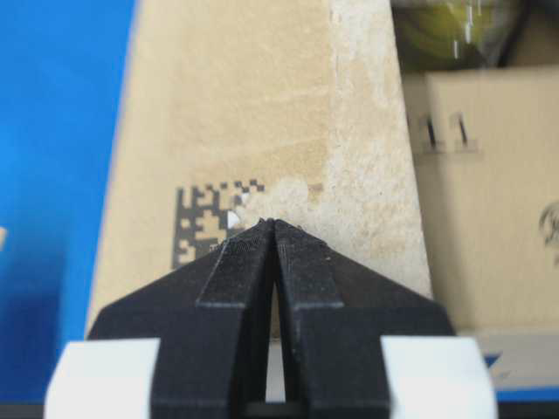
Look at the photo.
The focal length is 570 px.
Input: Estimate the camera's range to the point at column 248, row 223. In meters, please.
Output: 0.172 m.
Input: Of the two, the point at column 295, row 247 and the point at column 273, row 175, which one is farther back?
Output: The point at column 273, row 175.
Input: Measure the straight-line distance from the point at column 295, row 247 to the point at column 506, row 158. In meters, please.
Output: 0.092 m.
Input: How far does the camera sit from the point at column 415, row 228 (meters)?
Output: 0.169 m.
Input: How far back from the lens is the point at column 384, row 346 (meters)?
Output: 0.082 m.
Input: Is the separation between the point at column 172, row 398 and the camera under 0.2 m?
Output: Yep.
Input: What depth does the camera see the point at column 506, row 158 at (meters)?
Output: 0.186 m.
